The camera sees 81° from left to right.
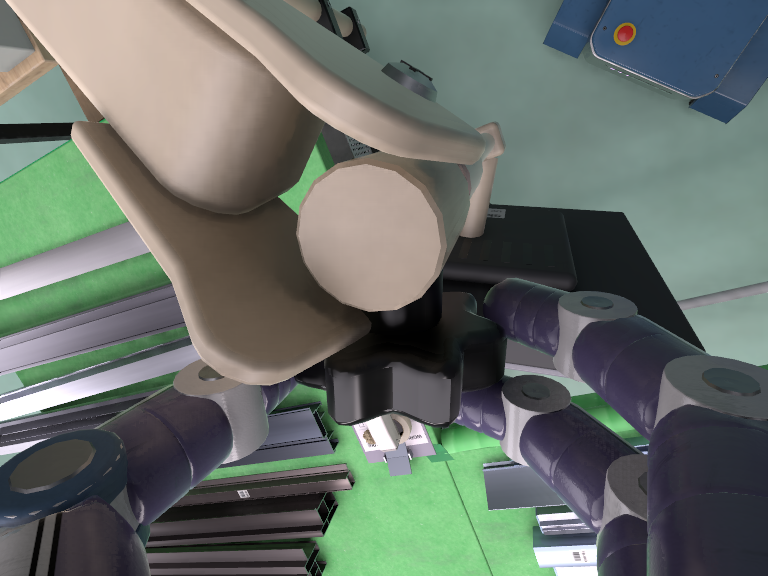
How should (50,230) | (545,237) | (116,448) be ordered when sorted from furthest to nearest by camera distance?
(50,230) → (545,237) → (116,448)

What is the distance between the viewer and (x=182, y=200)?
110 millimetres

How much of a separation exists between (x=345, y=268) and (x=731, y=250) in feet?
5.611

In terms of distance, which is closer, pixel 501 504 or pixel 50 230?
pixel 501 504

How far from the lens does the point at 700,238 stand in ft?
4.650

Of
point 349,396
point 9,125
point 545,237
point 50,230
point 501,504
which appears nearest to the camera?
point 349,396

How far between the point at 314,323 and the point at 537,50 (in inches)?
60.41

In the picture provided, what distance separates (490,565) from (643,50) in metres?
1.247

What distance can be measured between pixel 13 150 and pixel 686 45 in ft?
8.527

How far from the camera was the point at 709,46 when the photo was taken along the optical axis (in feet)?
3.408

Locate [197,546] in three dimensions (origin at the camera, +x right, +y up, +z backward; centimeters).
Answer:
(-53.0, -73.5, -128.1)

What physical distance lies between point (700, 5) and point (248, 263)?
4.391 ft

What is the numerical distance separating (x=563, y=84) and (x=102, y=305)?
1381mm

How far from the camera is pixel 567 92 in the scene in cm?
137.8

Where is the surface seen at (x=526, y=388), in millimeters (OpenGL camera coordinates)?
(35, -25, -111)

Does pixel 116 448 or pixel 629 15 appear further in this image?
pixel 629 15

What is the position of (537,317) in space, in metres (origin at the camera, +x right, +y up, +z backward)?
(0.036, -0.007, -0.106)

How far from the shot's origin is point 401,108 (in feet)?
0.203

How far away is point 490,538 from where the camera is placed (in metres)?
0.975

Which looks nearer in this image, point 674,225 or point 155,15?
point 155,15

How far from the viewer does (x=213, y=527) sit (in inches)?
43.71

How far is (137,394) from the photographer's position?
106.6cm

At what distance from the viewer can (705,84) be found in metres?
1.066
